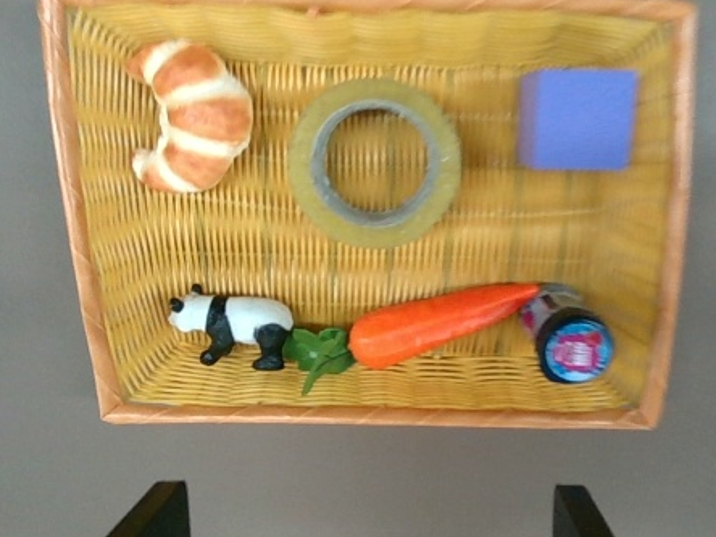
**What distance separates pixel (87, 391) from the camera (inches)? Answer in JSON.**
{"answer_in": 20.1}

**Given pixel (620, 136) and pixel (463, 400), return the one farther from the camera. Answer in JSON.**
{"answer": "pixel (463, 400)"}

**Say the depth of pixel (437, 286). Measure in inches. Answer in JSON.**
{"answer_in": 18.6}

**Looking at this photo, what's the depth of pixel (366, 89) (inches)? Answer in JSON.**
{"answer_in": 15.6}

**How much distance separates the camera from pixel (194, 437) (inches)? Answer in JSON.**
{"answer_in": 20.3}

